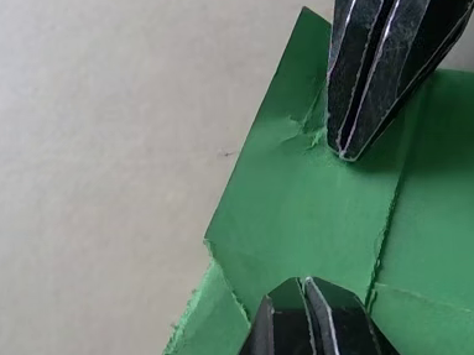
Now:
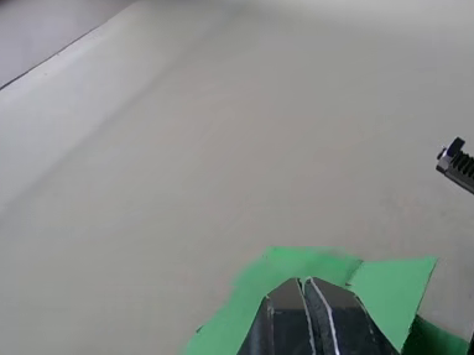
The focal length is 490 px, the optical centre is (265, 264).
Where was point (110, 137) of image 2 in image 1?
out of view
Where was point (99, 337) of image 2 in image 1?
out of view
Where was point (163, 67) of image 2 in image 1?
out of view
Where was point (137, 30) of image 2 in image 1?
out of view
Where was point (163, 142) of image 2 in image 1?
out of view
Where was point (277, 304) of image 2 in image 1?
on the gripper
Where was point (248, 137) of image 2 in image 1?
out of view
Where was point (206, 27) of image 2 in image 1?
out of view
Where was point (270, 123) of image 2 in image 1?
out of view
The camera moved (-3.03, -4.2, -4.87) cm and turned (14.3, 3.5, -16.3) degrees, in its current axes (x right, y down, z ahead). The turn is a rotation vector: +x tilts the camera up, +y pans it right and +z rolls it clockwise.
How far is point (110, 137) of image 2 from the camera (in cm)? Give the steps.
In image 1: out of view, so can't triangulate
Estimated depth ≈ 24.6 cm
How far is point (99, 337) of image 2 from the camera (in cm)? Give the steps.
In image 1: out of view, so can't triangulate
Estimated depth ≈ 17.6 cm
